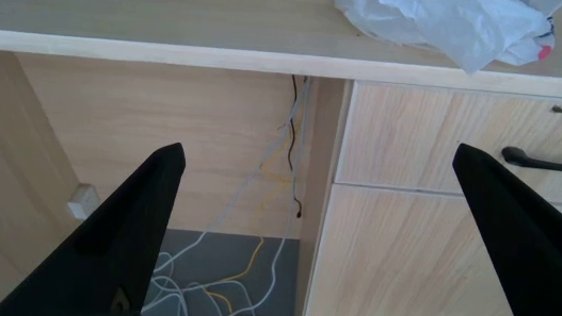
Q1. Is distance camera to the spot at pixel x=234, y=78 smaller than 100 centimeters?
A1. yep

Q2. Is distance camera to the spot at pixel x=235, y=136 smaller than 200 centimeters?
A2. yep

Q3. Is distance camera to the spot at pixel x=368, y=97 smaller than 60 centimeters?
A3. yep

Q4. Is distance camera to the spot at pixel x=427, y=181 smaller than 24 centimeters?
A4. nope

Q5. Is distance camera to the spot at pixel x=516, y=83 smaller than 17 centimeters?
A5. nope

